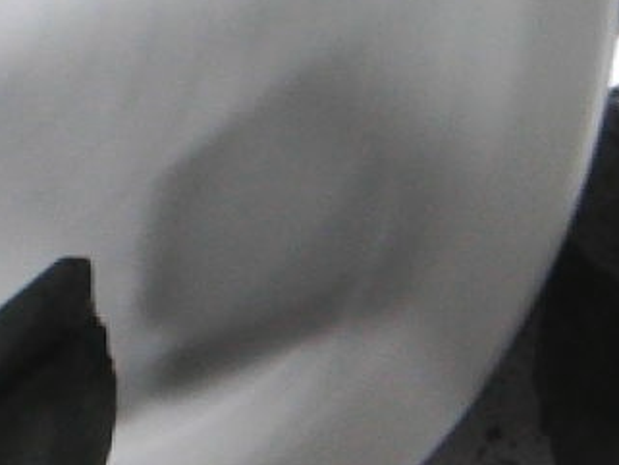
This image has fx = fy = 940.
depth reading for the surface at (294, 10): 12 cm.
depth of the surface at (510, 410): 13 cm.
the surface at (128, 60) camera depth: 13 cm.
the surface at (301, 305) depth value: 13 cm.
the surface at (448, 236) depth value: 13 cm.
